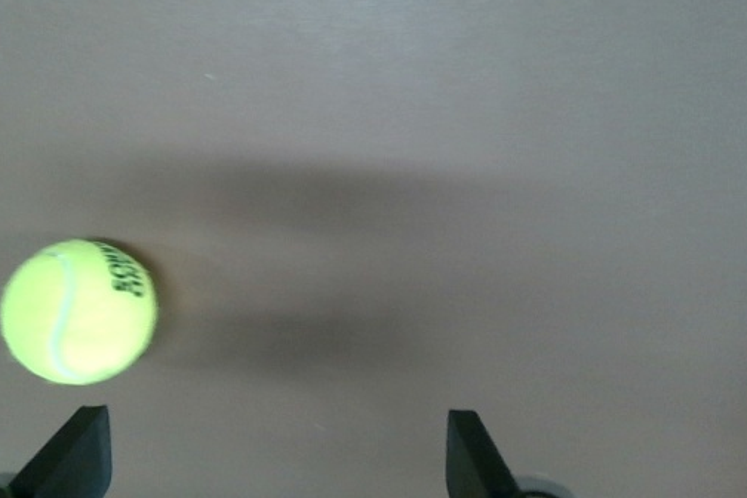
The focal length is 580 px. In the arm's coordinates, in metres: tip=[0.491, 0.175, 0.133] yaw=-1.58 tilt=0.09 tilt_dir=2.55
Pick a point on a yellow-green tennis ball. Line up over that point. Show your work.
Yellow-green tennis ball: at (79, 303)
Spot straight below the gripper: (312, 280)
Gap right in the image ≈ -0.101 m
Gap up in the image ≈ 0.003 m
Image right, in the arm's axes = (cos(yaw), sin(yaw)) = (cos(-1.58), sin(-1.58)) = (-0.009, -1.000)
Image up, in the arm's axes = (-sin(yaw), cos(yaw)) = (1.000, -0.009)
Move = gap right × image right + gap up × image up = -0.101 × (-0.009, -1.000) + 0.003 × (1.000, -0.009) = (0.004, 0.101) m
New position = tip + move = (0.491, 0.175) + (0.004, 0.101) = (0.495, 0.276) m
Distance to move = √(0.004² + 0.101²) = 0.101 m
Lined up before the move (within 0.02 m)? 0.101 ≥ 0.02, so no
